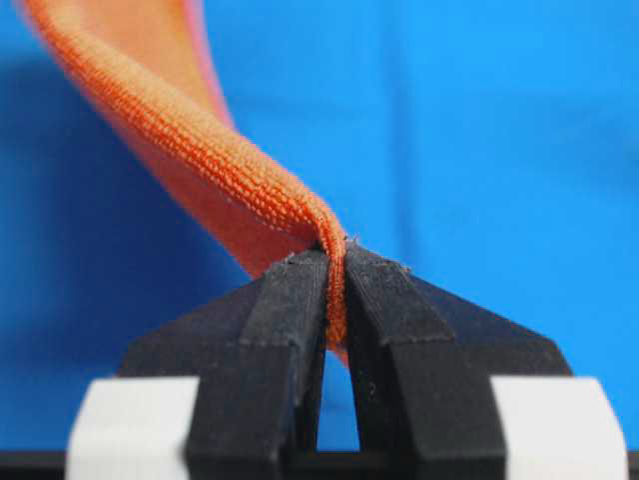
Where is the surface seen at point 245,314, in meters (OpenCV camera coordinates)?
(-0.009, 0.012, 0.094)

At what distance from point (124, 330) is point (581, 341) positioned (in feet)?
0.760

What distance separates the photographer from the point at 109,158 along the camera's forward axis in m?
0.343

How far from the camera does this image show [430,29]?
1.330 ft

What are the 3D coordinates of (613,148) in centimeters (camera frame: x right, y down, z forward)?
(18.5, -5.3, 38.4)

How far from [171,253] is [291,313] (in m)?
0.239

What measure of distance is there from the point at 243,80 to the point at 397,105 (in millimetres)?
92

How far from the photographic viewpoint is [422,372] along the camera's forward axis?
2.93 inches

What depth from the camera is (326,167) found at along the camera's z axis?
1.158 ft

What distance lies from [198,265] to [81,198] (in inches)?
2.85

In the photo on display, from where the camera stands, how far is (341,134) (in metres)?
0.363

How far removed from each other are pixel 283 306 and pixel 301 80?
0.295m

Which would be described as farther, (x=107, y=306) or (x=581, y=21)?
(x=581, y=21)

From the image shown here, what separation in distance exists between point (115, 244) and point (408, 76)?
0.658ft

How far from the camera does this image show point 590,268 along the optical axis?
1.144ft

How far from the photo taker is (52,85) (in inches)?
14.08

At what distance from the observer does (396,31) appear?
0.401 metres

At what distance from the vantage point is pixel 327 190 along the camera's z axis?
34.7 centimetres

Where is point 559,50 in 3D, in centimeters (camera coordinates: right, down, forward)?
(16.3, -12.0, 41.1)
